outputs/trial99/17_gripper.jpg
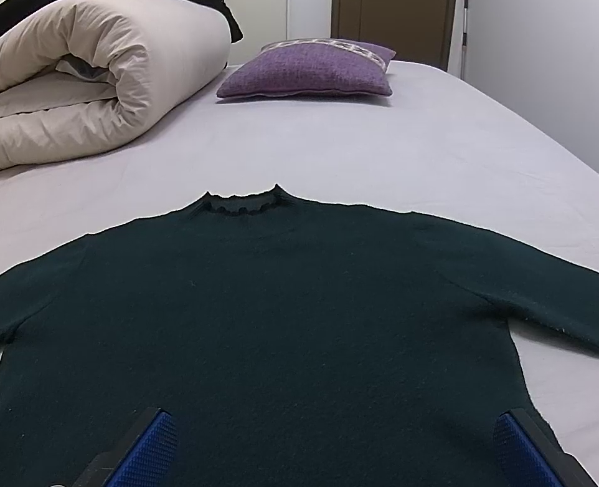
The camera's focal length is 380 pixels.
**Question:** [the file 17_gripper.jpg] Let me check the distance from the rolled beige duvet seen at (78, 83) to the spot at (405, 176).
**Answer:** 82.6cm

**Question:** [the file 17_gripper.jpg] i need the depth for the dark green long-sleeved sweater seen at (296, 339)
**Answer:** 38.3cm

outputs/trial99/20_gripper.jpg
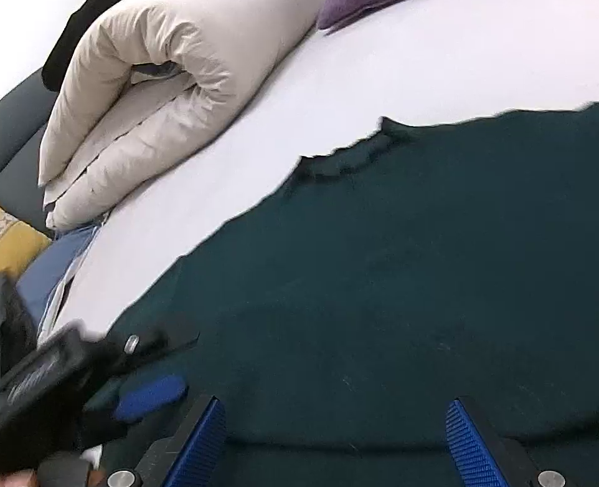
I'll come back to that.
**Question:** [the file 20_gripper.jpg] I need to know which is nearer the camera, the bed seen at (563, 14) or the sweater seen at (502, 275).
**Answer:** The sweater

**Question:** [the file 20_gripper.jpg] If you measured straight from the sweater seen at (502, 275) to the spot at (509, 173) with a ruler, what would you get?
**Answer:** 9.1cm

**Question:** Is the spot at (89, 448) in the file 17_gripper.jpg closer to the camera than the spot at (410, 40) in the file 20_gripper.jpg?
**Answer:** Yes

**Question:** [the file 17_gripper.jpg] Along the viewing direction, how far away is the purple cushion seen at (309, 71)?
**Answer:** 101.8cm

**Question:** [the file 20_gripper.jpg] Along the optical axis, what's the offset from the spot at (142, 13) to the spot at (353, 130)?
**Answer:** -16.2cm

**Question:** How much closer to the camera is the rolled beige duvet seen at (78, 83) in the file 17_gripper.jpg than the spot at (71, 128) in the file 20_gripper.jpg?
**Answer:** 12.7cm

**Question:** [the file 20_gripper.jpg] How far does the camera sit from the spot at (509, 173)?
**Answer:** 25.4cm

